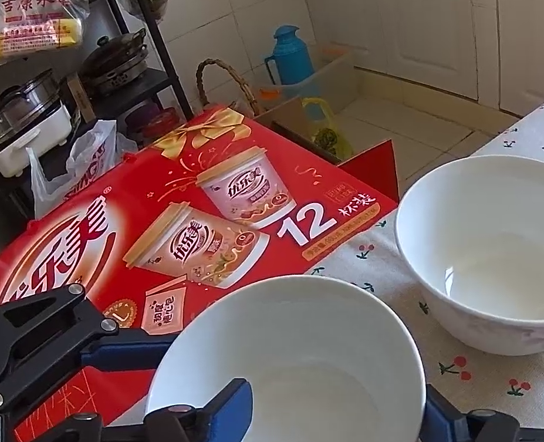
Give me the range from the camera to the surface at <27, 324>. Report lengths in m. Tell me briefly.
Answer: I'd estimate 0.16 m.
Give me the range from the camera to the surface at <99, 10>. Report lengths in m. Tell me briefly.
Answer: I'd estimate 1.24 m.
Give me the range from the camera to the surface at <405, 110>. Report lengths in m. Tell me briefly.
Answer: I'd estimate 1.48 m.
